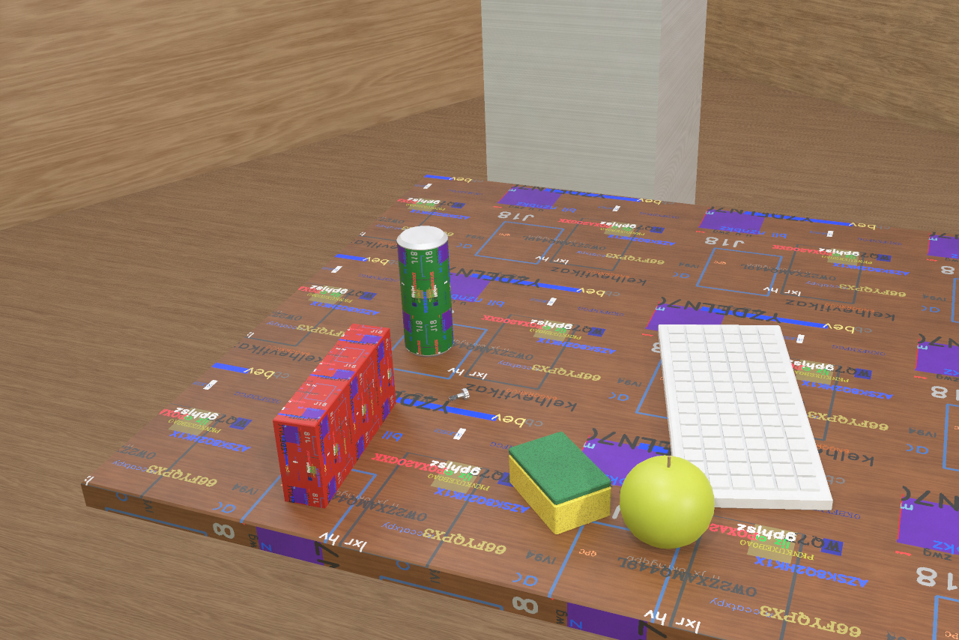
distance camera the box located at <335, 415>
~38.8 inches
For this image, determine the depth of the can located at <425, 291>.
~45.9 inches
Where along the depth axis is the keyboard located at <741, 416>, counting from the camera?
~41.7 inches
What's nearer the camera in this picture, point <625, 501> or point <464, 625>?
point <625, 501>
